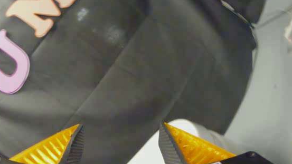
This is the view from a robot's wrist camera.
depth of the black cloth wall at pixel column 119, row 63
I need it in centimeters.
71.0
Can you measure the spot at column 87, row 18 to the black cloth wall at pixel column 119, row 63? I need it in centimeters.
28.1
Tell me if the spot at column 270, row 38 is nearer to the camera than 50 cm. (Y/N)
N
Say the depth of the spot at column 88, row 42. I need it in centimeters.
69.5
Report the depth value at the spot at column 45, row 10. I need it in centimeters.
64.1
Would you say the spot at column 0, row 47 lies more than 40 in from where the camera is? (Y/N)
N
